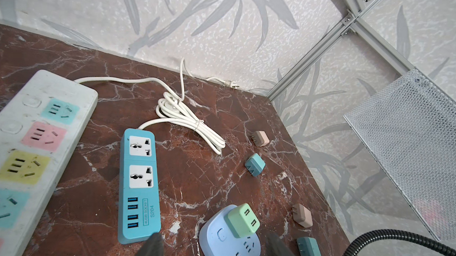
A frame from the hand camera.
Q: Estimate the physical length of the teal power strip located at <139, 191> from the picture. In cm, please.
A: about 16.1 cm
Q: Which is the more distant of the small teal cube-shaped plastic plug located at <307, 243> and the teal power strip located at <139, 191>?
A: the small teal cube-shaped plastic plug
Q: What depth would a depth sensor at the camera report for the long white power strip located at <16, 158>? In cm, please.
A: about 20.0 cm
